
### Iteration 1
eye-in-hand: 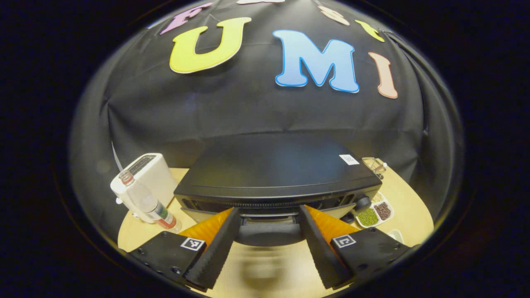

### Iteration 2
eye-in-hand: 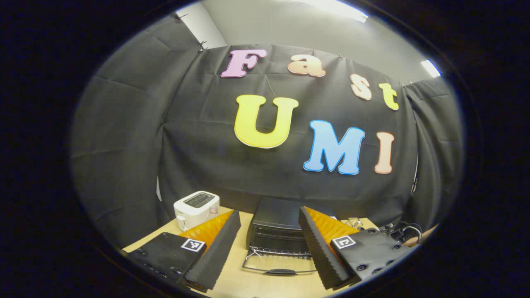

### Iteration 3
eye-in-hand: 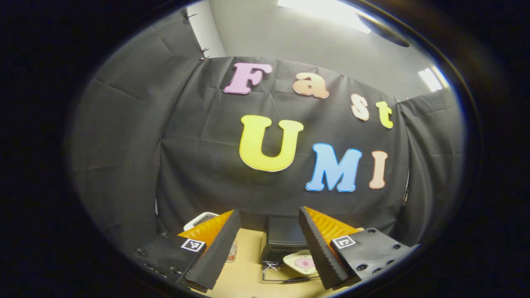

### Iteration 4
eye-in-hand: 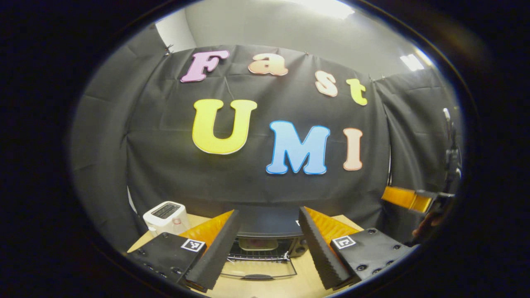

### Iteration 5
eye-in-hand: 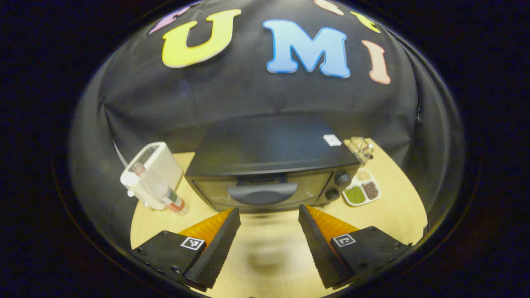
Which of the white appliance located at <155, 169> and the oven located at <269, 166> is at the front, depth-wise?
oven

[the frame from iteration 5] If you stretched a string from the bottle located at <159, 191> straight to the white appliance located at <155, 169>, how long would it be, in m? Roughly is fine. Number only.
0.12

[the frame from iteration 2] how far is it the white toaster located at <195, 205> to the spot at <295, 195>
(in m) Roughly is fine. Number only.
0.52

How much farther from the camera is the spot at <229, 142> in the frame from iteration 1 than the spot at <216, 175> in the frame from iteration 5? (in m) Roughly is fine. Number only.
0.12

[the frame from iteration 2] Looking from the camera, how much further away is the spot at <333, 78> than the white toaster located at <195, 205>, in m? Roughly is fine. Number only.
0.20

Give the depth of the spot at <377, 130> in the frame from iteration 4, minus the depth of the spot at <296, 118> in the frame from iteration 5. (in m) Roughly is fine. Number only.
0.39

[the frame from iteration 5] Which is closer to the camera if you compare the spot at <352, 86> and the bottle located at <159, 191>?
bottle located at <159, 191>

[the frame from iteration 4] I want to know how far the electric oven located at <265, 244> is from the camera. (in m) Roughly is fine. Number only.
0.42

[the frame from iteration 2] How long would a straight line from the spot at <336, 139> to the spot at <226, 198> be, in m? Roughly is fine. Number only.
0.77

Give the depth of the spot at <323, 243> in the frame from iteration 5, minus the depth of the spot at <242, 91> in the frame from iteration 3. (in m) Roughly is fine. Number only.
-0.72

